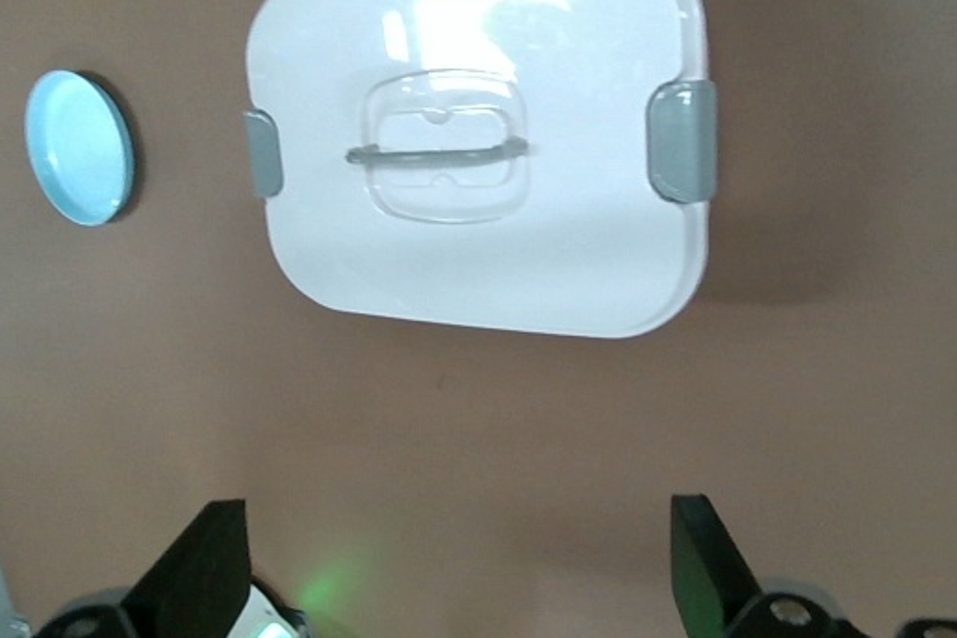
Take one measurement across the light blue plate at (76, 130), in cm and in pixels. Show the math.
Real size ≈ 19.0 cm
Edge pixels: (53, 71), (104, 222)
Size in pixels = √((104 - 53)² + (222 - 71)²) = 159 px
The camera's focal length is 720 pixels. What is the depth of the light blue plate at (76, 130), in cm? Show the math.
Depth = focal length · real size / size in pixels = 720 · 19.0 / 159 = 86.0 cm
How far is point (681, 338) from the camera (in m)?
0.58
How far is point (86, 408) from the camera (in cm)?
101.2
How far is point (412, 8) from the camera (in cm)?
45.1
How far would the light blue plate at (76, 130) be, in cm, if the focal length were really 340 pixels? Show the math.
Depth = focal length · real size / size in pixels = 340 · 19.0 / 159 = 40.6 cm
